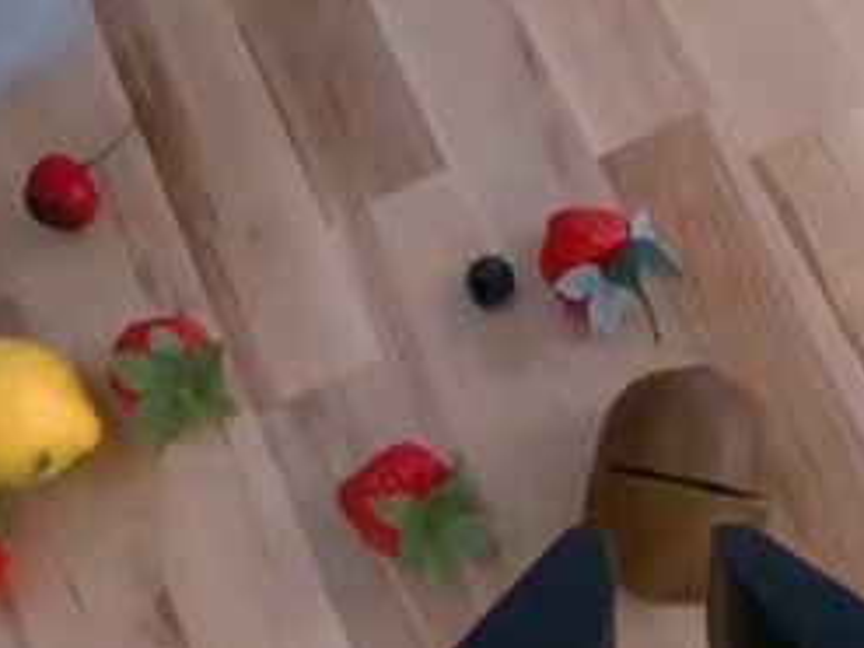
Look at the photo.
- After spinning the image half a turn, is the brown kiwi on the left-hand side?
- yes
- After the wrist spins the camera 180 degrees about its viewing axis, where does the brown kiwi appear, left or right?
- left
